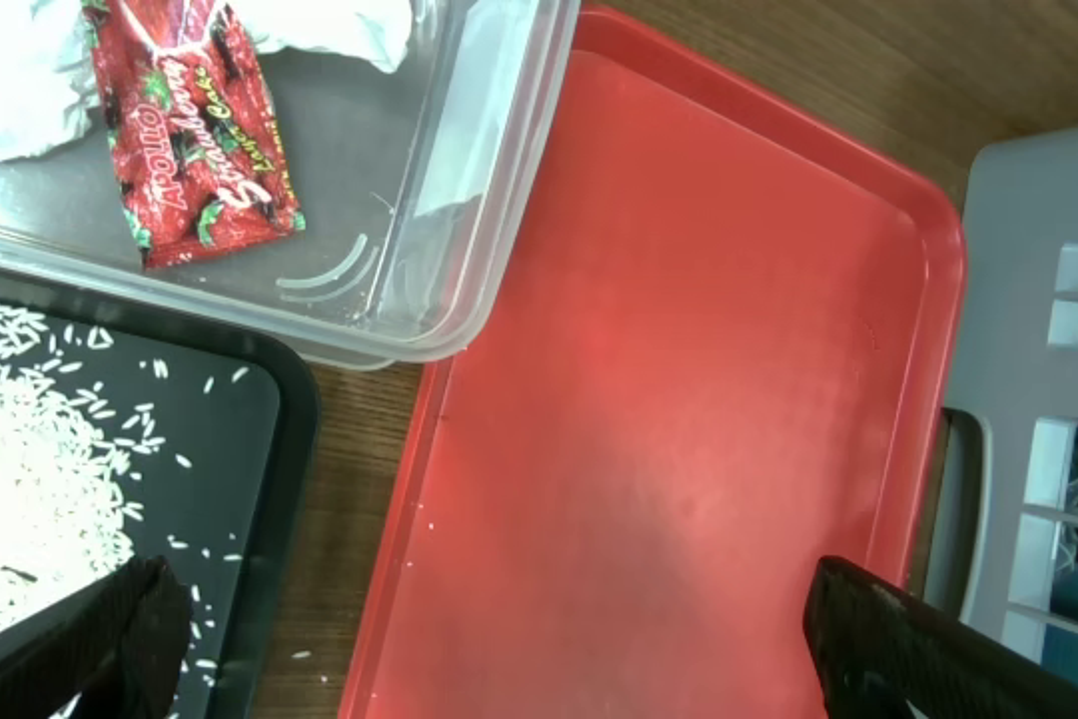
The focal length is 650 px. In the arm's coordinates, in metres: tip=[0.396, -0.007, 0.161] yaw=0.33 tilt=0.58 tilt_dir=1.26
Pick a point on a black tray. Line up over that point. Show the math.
Black tray: pixel (242, 428)
Spot straight below the gripper: (337, 445)
Error right in the picture ~ -0.035 m
Error up in the picture ~ 0.008 m
Picture right, in the arm's axes = (cos(yaw), sin(yaw)) = (cos(0.33), sin(0.33)) = (0.946, 0.324)
Picture up, in the arm's axes = (-sin(yaw), cos(yaw)) = (-0.324, 0.946)
Move = error right * picture right + error up * picture up = -0.035 * (0.946, 0.324) + 0.008 * (-0.324, 0.946) = (-0.036, -0.004) m
Goal = tip + move = (0.396, -0.007) + (-0.036, -0.004) = (0.360, -0.011) m
Distance to move = sqrt((-0.036)**2 + (-0.004)**2) = 0.036 m
Lined up already (within 0.02 m)? 0.036 >= 0.02, so no
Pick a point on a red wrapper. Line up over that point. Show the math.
Red wrapper: pixel (192, 132)
Spot straight below the gripper: (337, 445)
Error right in the picture ~ -0.051 m
Error up in the picture ~ 0.110 m
Picture right, in the arm's axes = (cos(yaw), sin(yaw)) = (cos(0.33), sin(0.33)) = (0.946, 0.324)
Picture up, in the arm's axes = (-sin(yaw), cos(yaw)) = (-0.324, 0.946)
Move = error right * picture right + error up * picture up = -0.051 * (0.946, 0.324) + 0.110 * (-0.324, 0.946) = (-0.084, 0.088) m
Goal = tip + move = (0.396, -0.007) + (-0.084, 0.088) = (0.312, 0.081) m
Distance to move = sqrt((-0.084)**2 + 0.088**2) = 0.122 m
Lined up already (within 0.02 m)? 0.122 >= 0.02, so no
